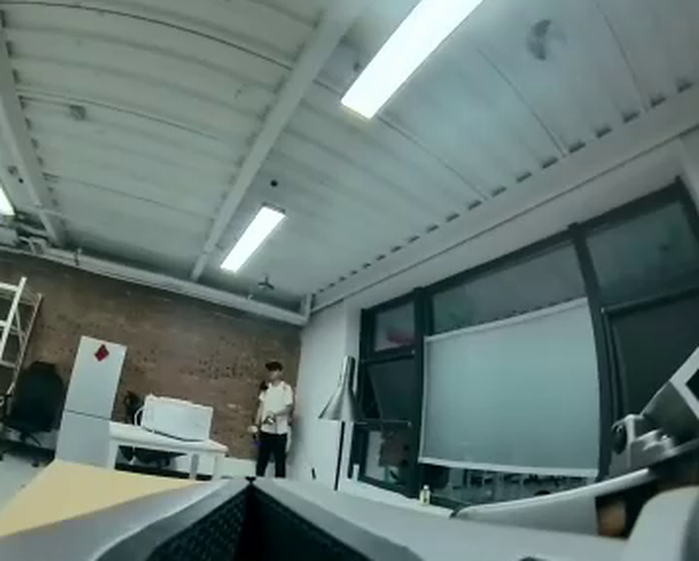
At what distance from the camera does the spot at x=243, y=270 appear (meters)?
The spot at x=243, y=270 sits about 3.856 meters away.
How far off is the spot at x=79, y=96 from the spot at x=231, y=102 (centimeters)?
They're about 111.7 centimeters apart.
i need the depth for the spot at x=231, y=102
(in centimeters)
174.5 centimeters from the camera.
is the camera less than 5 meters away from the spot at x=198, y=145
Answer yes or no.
Yes.
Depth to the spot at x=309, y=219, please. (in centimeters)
292.8 centimeters or so.
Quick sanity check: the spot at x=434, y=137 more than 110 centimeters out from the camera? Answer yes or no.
Yes.
